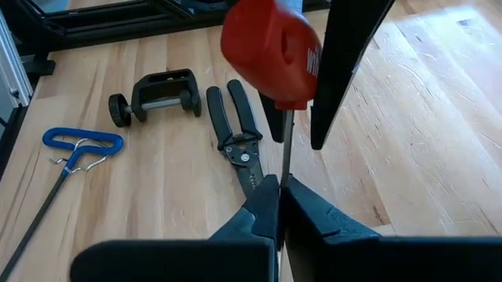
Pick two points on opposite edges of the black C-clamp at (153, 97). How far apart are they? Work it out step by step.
Actual span ≈ 10.2 cm
Edges: (108, 104), (199, 91)
Apparent span = √((199 - 108)² + (104 - 91)²) = 92 px
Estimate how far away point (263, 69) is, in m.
0.063
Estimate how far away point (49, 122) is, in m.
0.324
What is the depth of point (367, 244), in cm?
3.8
